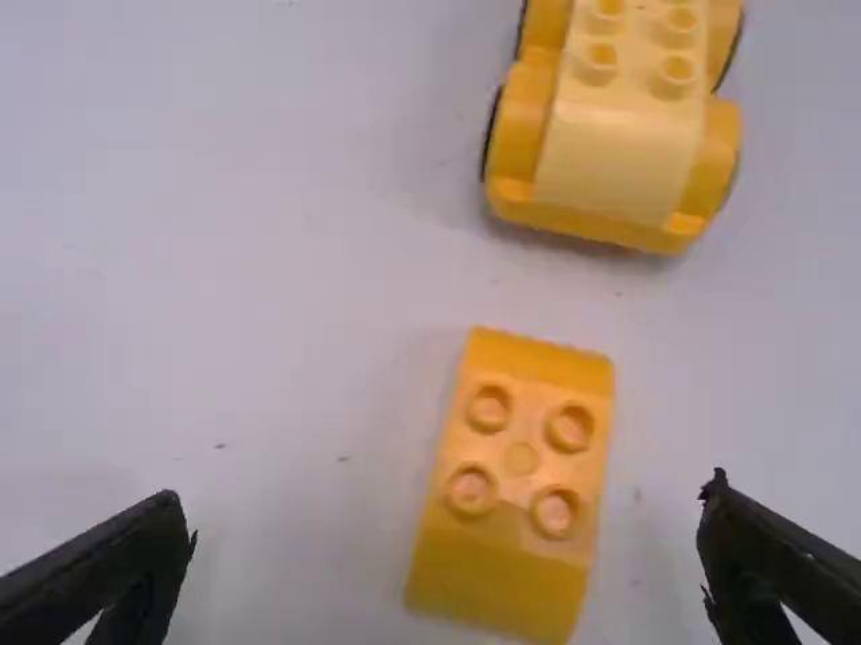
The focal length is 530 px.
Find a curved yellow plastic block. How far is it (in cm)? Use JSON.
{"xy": [521, 505], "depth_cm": 9.5}
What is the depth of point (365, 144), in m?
0.157
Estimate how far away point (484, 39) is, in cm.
17.6
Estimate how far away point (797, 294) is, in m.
0.139
